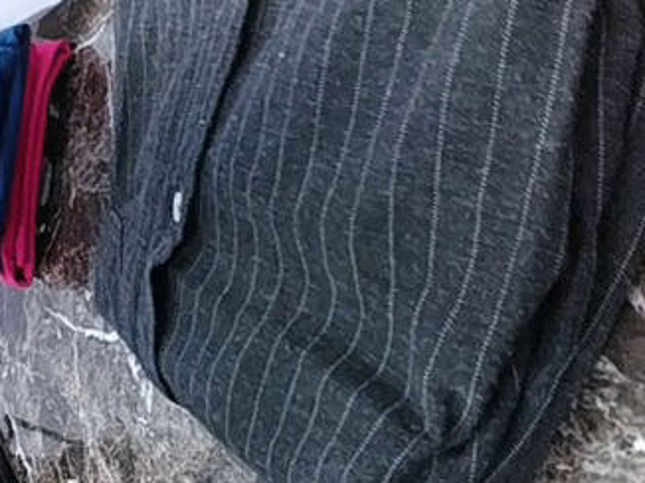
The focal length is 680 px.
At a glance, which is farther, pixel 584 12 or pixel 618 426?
pixel 618 426

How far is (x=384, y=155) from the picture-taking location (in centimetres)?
16.5

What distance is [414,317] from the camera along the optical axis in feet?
0.525

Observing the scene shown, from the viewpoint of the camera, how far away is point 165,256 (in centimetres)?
24.9

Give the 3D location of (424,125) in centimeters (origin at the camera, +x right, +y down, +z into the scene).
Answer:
(2.4, -2.7, 15.6)

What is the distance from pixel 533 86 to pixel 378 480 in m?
0.096

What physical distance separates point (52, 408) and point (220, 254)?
341 mm

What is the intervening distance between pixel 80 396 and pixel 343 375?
0.324 m

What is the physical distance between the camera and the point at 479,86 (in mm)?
143

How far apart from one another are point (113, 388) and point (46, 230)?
0.221m

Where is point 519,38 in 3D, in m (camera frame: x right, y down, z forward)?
(0.041, -0.043, 0.135)

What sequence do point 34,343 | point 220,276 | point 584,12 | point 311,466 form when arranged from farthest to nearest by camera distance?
point 34,343
point 220,276
point 311,466
point 584,12

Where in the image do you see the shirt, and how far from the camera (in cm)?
[388, 198], 16.4 cm

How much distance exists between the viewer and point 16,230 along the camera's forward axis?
53.3cm

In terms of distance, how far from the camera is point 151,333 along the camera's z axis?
258 mm

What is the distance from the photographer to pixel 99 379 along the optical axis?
41.1 cm

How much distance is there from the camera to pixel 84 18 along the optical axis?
550mm

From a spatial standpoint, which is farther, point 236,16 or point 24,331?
point 24,331
